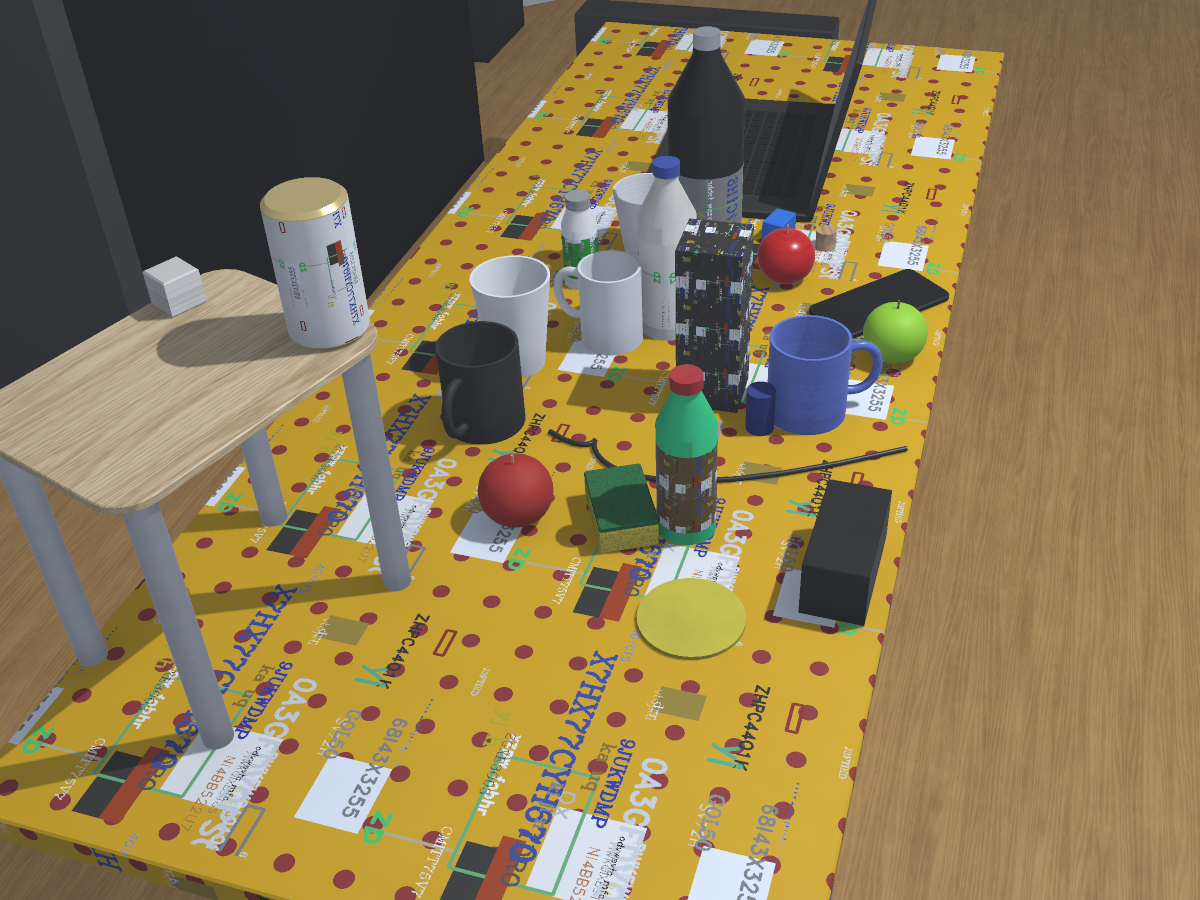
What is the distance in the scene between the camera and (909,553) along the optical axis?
228.2 centimetres

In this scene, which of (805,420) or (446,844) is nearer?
(446,844)

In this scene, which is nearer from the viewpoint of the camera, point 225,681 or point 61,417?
point 61,417

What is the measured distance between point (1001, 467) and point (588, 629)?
149.1 centimetres

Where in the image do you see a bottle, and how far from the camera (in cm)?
[686,460], 119.1 cm

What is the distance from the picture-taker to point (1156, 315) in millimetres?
2827

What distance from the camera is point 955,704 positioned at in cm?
201.7

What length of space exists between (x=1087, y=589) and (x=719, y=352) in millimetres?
1126

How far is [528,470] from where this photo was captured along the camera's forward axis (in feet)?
4.105

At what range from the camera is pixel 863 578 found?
44.43 inches

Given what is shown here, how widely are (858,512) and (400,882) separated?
510 millimetres

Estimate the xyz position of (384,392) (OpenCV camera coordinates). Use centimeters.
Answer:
(-24.1, -6.4, 147.1)

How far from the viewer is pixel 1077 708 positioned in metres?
2.002

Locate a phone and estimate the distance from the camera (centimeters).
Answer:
(879, 293), 157.5 centimeters

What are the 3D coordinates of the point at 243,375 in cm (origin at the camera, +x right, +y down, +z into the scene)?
(-27.8, -5.8, 102.8)

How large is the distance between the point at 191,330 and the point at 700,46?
667 mm

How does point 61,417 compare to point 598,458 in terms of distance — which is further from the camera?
point 598,458

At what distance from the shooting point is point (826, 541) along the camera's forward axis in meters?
1.162

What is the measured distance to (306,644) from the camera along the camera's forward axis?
1174 mm
